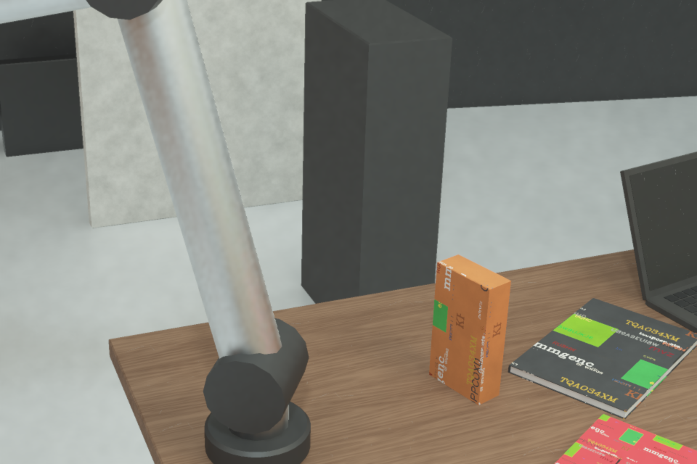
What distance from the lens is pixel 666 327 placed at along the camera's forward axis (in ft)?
5.14

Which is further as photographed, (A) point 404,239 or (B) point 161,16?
(A) point 404,239

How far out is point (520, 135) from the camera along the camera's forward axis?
4.75 metres

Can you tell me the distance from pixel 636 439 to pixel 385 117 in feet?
5.32

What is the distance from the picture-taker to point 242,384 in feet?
3.98

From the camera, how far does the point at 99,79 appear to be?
3.59m

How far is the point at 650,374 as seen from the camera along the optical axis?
145.5 centimetres

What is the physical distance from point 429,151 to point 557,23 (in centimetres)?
231.9

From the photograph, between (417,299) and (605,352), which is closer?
(605,352)

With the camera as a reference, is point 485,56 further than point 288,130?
Yes

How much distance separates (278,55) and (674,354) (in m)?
2.51

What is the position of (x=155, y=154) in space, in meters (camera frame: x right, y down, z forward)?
(-0.650, -0.260, 3.770)

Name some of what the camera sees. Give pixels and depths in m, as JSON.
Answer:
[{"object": "book", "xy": [605, 357], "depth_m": 1.491}]

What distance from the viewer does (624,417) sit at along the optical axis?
1.38 meters

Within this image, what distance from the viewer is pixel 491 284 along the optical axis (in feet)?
4.39

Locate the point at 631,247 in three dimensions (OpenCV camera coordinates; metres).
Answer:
(0.955, 0.053, 3.790)

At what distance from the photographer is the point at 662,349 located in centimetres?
151.2

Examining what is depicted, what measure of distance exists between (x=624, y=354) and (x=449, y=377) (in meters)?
0.25
